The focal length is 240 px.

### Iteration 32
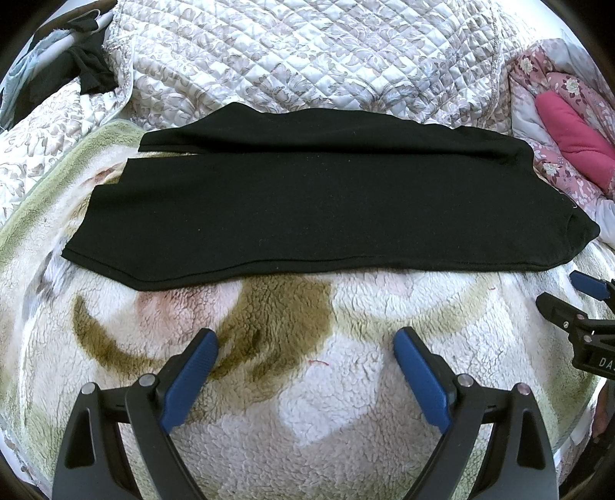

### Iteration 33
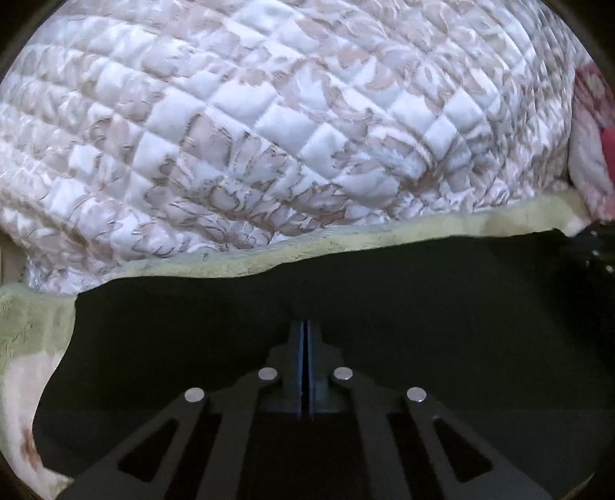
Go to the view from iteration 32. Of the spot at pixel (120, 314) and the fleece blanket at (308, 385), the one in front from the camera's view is the fleece blanket at (308, 385).
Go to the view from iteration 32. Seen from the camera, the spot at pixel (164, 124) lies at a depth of 336 millimeters.
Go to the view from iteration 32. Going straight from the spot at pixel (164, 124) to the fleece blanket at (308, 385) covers 483 millimeters.
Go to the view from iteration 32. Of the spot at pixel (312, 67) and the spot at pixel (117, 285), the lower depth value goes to the spot at pixel (117, 285).
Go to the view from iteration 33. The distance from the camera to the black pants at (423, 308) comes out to 113 millimeters.
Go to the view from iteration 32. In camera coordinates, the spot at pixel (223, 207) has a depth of 163 millimeters.
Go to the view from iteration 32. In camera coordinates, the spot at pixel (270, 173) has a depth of 191 millimeters.
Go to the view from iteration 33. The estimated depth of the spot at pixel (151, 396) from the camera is 82 millimeters.
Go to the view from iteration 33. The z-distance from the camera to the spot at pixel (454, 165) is 166 millimeters.
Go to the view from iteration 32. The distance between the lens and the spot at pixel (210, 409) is 83 millimeters.
